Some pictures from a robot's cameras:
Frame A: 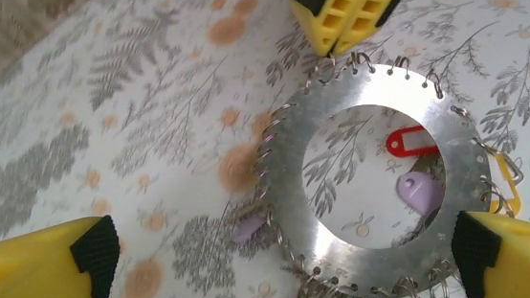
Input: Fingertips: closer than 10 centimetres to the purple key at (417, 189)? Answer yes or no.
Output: No.
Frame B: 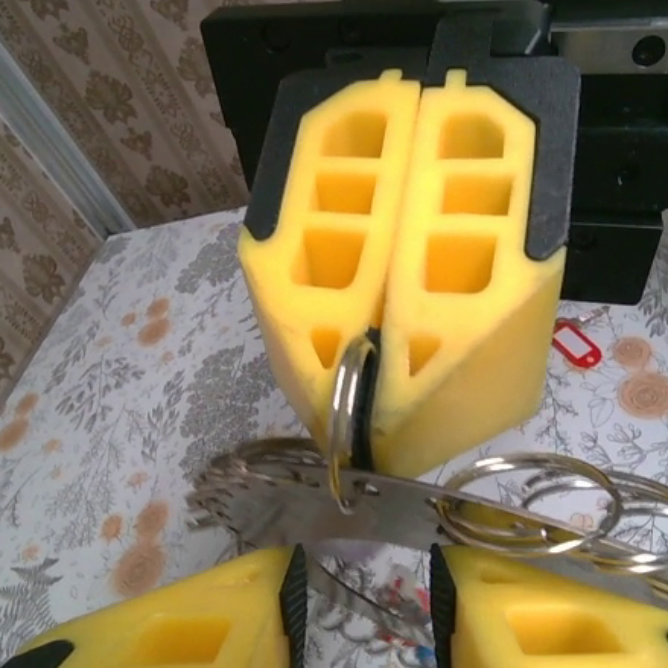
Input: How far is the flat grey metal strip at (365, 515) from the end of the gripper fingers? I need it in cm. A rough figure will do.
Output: Around 1 centimetre, I'd say.
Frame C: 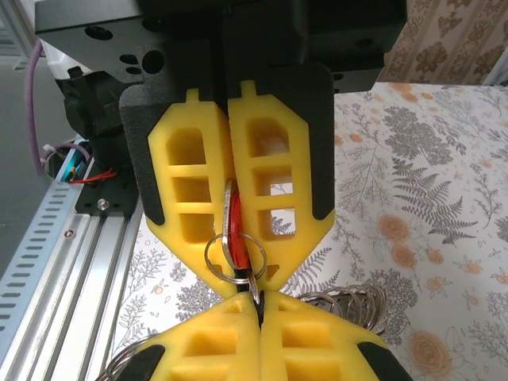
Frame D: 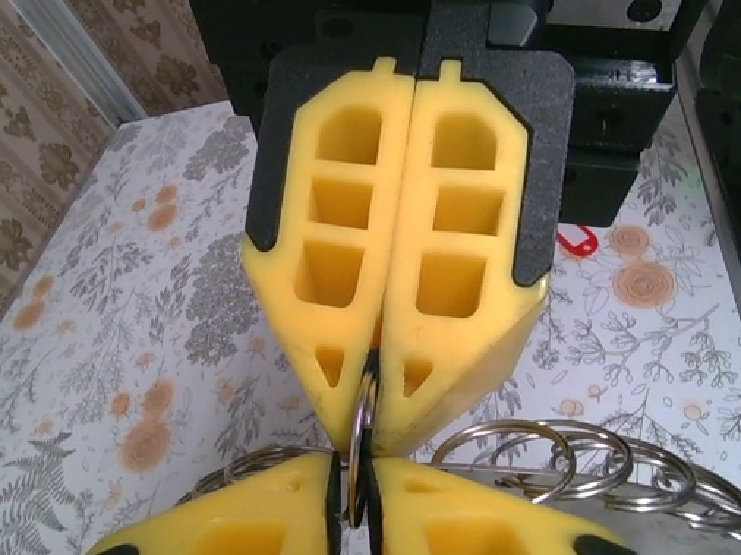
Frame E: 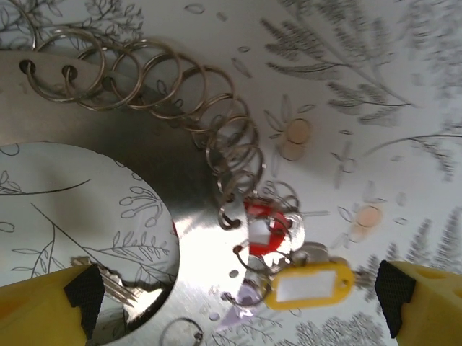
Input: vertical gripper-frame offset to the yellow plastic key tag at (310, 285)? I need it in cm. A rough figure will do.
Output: Target offset 4 centimetres down.
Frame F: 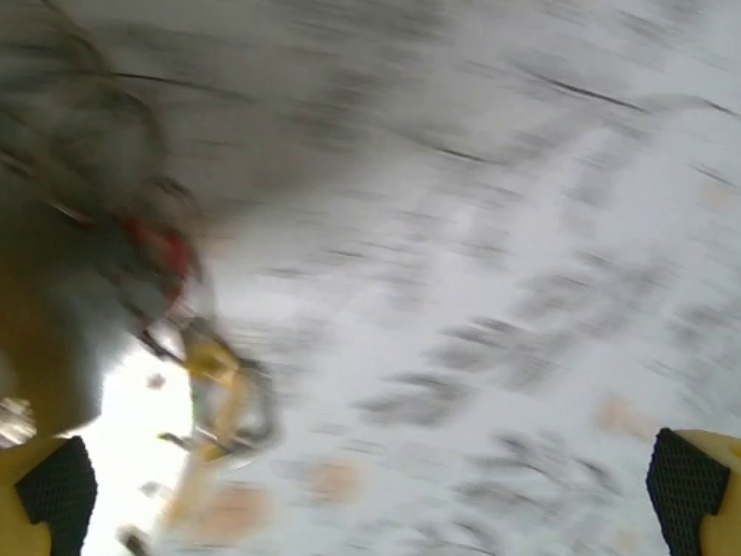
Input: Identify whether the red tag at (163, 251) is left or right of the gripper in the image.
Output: Hmm, left.
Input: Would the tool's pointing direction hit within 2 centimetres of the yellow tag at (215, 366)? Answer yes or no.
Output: No.
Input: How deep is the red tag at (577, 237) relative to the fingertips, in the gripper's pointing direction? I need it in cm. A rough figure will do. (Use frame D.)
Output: 34 centimetres more.
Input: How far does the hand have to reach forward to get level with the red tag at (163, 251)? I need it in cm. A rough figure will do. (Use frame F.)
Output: 3 centimetres from the fingertips.
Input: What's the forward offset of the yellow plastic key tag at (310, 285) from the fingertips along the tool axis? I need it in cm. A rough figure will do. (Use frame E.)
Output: That'd be 3 centimetres.
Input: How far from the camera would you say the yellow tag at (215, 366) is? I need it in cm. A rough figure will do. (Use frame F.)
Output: The yellow tag at (215, 366) sits about 12 centimetres away.
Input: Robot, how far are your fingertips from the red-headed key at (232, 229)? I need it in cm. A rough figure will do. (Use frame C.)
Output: 3 centimetres away.
